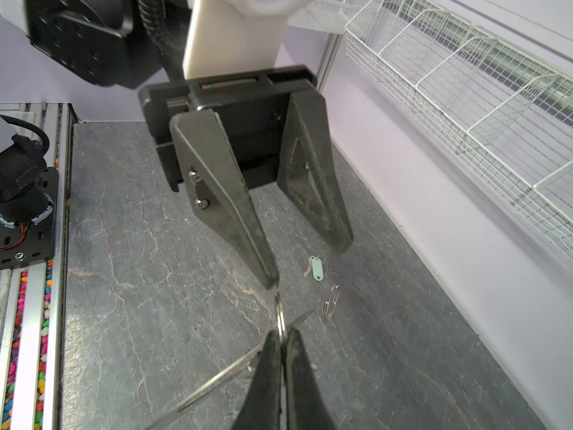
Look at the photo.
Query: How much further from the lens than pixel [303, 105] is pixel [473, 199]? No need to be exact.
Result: 39 centimeters
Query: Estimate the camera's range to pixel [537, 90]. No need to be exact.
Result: 40 centimeters
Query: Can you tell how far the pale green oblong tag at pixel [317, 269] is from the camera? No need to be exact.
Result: 51 centimeters
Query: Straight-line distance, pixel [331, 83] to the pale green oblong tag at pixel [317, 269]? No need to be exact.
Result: 60 centimeters
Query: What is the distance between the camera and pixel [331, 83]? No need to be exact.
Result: 81 centimeters
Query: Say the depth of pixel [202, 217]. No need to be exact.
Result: 14 centimeters
